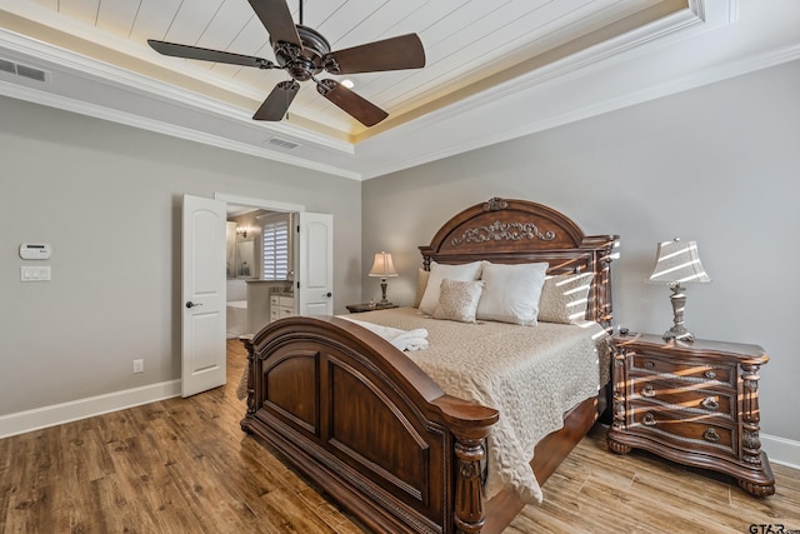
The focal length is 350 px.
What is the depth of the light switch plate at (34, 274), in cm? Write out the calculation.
Edges: (20, 274), (51, 273)
True span ~ 25.6 cm
Span in the image = sqrt((51 - 20)**2 + (274 - 273)**2) = 31 px
Distance from the camera = focal length * true span / span in the image = 350 * 25.6 / 31 = 289.0 cm
